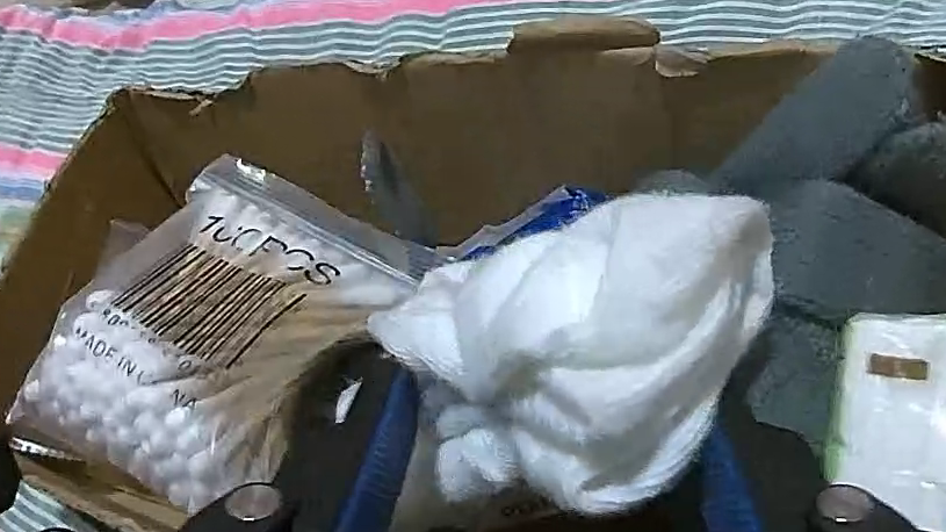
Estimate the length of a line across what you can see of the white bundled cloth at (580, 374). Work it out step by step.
Real size ≈ 4.3 cm
Edge pixels: (563, 228), (597, 515)
Size in the image = sqrt((597 - 563)^2 + (515 - 228)^2) = 289 px
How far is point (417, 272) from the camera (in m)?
0.154
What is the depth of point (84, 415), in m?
0.115
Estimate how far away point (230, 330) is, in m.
0.128
